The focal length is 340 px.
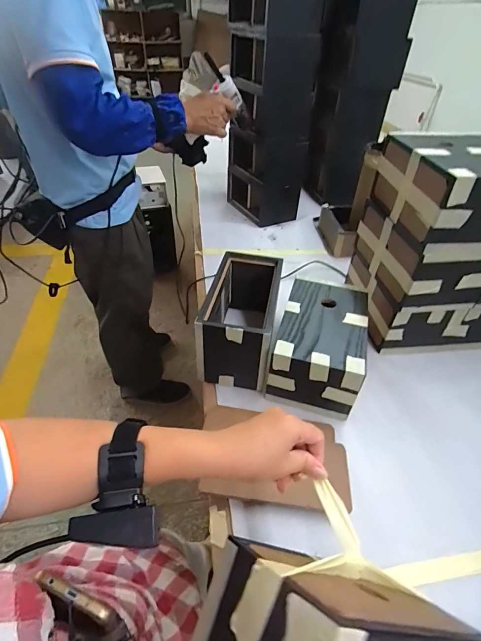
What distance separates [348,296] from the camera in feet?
1.972

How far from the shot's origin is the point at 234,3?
0.815 metres

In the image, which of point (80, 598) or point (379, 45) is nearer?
point (80, 598)

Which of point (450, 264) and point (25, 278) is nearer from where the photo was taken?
point (450, 264)

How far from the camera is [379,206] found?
61.9 centimetres

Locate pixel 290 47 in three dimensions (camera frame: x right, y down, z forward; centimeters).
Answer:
(10.7, -58.2, 73.4)

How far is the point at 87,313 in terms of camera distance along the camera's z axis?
1752 millimetres

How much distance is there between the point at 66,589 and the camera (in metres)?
0.288

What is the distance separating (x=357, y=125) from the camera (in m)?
1.023

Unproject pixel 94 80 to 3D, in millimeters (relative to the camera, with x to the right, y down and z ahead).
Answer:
(-264, -435, 622)

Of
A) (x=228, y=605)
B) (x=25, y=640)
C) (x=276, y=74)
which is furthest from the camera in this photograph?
(x=276, y=74)

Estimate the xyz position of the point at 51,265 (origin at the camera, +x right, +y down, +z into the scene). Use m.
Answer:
(-1.100, -0.321, 2.011)

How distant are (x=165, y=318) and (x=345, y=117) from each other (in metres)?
1.188

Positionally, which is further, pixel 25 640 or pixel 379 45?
pixel 379 45

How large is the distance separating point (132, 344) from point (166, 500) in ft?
1.740

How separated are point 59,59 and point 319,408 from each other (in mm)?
740

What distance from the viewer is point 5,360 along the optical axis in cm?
163.8

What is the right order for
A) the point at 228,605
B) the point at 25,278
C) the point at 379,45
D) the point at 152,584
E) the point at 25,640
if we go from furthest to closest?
the point at 25,278 → the point at 379,45 → the point at 152,584 → the point at 228,605 → the point at 25,640

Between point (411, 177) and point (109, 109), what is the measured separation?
55.8cm

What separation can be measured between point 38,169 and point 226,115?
485 mm

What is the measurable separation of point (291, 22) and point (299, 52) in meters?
0.055

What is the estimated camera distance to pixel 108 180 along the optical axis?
0.852m

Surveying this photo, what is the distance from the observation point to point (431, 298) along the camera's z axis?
0.563 metres
